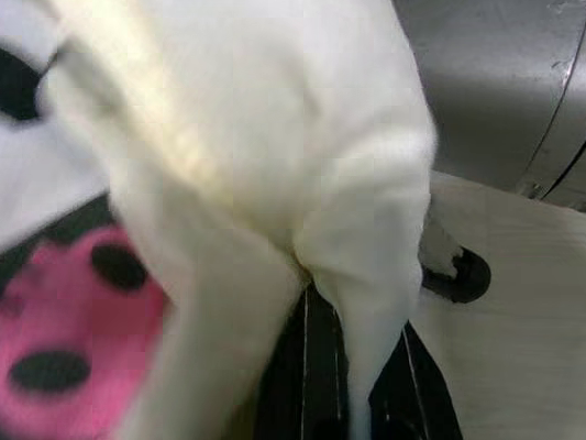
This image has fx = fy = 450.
<question>Determine whether the surface at (110,395) is positioned at a distance of less than 17 centimeters from the camera.
[1] Yes
[2] No</question>
<answer>[1]</answer>
<question>Estimate the distance between the camera and the surface at (349,389).
[1] 7.1 centimeters
[2] 3.6 centimeters</question>
<answer>[1]</answer>
<question>What's the range from the camera to the surface at (451,433)?
[1] 11.5 centimeters
[2] 6.5 centimeters
[3] 3.7 centimeters
[4] 2.1 centimeters</question>
<answer>[2]</answer>
